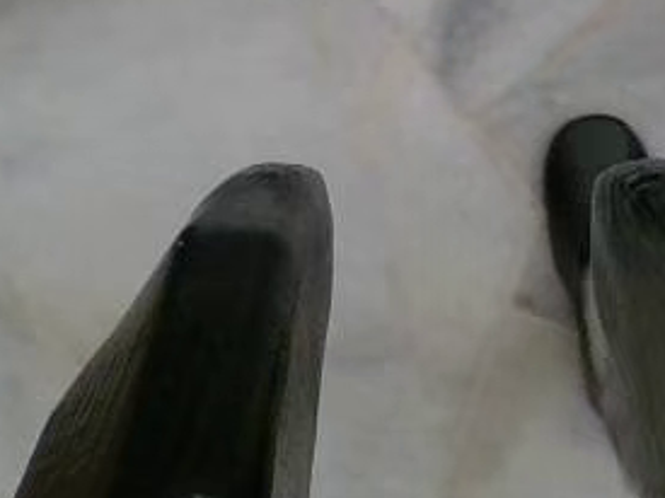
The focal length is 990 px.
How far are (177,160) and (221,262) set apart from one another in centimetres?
62.1

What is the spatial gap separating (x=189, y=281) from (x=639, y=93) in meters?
0.586

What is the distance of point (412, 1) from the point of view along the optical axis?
63.8 centimetres

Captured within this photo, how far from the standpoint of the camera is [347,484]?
673 millimetres

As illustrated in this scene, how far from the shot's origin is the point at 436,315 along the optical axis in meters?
0.652

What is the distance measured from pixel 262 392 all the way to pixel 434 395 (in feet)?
1.979

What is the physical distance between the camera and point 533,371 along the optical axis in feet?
2.103

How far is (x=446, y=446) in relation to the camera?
25.89 inches

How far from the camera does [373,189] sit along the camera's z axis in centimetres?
65.4

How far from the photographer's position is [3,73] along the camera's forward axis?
709mm

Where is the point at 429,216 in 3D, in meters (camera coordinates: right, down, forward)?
(0.064, -0.021, 0.647)

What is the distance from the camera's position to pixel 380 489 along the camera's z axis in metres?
0.669

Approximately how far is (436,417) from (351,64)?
23.8 cm

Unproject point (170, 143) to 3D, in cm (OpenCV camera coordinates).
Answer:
(-11.0, -7.2, 68.3)

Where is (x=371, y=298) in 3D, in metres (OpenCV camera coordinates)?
(0.027, 0.033, 0.660)

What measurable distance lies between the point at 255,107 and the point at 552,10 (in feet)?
0.684

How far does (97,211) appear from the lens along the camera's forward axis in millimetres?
700

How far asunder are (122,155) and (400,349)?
233 millimetres
